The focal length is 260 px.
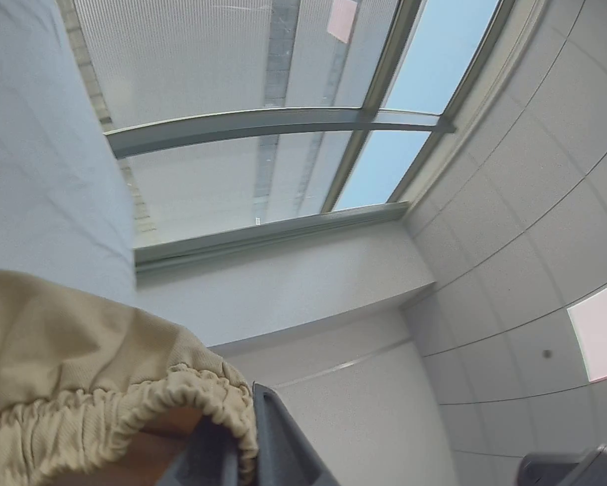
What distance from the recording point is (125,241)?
43.01 inches

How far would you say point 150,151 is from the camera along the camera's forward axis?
3.885 feet

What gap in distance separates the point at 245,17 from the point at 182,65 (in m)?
0.38

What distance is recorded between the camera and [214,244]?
6.462 feet

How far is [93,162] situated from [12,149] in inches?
21.41

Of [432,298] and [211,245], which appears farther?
[432,298]

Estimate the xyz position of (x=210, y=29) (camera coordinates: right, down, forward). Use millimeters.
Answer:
(-370, -1000, 934)

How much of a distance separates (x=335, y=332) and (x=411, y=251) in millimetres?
1178

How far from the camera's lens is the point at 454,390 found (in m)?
2.45

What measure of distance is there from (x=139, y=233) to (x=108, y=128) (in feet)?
2.88

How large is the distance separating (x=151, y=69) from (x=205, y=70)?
27.0 centimetres

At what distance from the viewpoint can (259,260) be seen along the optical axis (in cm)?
217.5

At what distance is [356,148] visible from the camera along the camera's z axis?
6.201ft

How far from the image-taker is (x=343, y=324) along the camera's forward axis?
269.4 cm

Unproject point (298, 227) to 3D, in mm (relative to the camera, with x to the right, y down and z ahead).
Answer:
(-43, -136, 2244)

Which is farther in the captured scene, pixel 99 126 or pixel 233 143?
pixel 233 143

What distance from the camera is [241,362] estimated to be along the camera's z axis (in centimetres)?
229.6

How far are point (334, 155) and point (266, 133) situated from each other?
0.67 m

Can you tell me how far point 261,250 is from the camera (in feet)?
7.30

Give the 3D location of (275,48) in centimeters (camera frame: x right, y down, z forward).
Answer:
(-9.6, -100.4, 115.2)

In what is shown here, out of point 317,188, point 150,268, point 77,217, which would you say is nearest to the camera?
point 77,217

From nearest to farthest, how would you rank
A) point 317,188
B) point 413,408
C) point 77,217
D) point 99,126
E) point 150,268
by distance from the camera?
point 77,217
point 99,126
point 150,268
point 317,188
point 413,408

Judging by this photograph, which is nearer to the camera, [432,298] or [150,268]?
[150,268]
